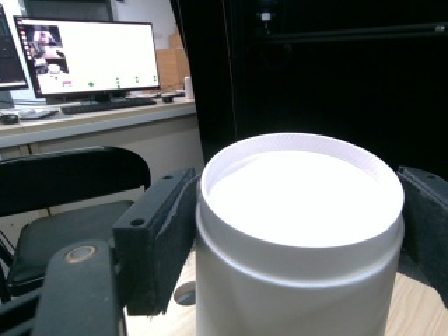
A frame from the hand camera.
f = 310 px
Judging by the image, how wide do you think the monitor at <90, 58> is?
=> around 36cm
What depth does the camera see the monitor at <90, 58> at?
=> around 154cm
